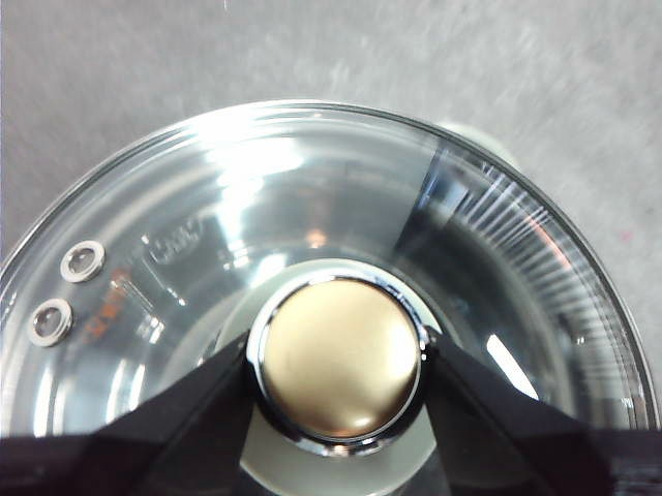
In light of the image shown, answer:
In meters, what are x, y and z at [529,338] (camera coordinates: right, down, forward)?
(0.081, 0.038, 0.200)

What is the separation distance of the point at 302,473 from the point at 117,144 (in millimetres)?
334

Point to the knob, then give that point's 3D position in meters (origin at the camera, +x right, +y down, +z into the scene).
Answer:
(336, 357), at (0.000, 0.025, 0.108)

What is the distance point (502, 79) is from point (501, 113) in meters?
0.040

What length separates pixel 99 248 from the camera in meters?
0.193

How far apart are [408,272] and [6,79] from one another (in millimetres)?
380

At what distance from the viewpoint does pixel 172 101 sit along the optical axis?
15.52 inches

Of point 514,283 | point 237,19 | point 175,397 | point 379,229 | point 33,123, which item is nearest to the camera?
point 175,397

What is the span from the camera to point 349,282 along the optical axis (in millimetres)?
115

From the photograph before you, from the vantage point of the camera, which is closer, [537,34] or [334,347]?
[334,347]

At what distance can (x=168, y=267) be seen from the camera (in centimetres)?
20.9

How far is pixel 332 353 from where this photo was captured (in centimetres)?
10.8

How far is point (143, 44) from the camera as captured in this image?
41.5cm

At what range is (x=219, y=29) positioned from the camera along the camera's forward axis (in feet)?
1.414

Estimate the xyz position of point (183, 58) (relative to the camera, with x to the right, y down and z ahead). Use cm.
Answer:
(-13.6, -16.7, 41.4)

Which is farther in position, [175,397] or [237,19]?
[237,19]

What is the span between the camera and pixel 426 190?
220 mm

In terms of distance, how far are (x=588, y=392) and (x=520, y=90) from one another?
0.333 metres
